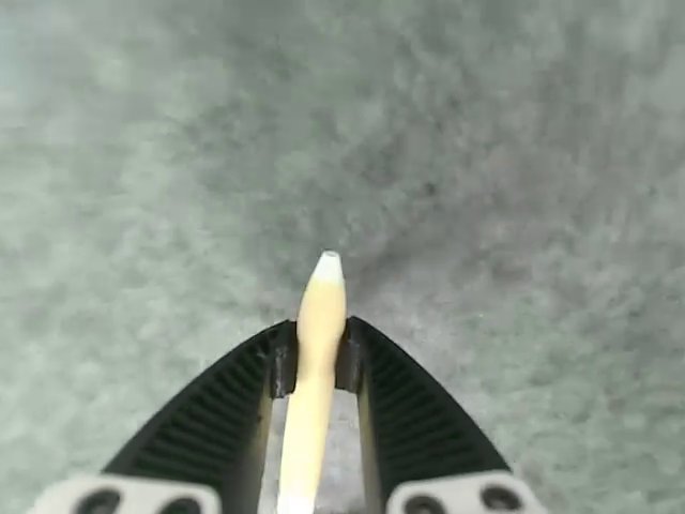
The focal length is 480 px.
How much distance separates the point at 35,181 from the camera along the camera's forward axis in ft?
0.442

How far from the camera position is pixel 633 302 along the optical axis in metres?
0.142

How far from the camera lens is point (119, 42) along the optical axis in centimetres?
11.8

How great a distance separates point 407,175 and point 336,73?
31 mm

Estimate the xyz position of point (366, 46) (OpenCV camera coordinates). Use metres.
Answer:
(0.003, -0.050, 0.116)

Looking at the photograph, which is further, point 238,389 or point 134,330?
point 134,330

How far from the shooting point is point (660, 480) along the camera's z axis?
0.559 feet

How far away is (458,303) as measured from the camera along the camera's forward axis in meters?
0.146

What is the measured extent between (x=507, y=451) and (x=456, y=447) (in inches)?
3.68

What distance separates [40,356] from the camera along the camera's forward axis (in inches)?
6.34

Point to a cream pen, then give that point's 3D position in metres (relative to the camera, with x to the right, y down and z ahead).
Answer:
(321, 300), at (-0.008, 0.011, 0.124)

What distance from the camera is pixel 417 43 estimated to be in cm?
11.5

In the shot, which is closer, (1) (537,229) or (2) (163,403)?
(1) (537,229)

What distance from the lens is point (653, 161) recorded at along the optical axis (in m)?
0.125

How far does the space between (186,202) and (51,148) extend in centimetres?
3.8

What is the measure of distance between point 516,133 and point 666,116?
36 millimetres

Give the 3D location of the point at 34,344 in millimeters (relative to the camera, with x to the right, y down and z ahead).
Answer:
(-104, 29, 159)

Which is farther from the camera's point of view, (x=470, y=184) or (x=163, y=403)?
(x=163, y=403)
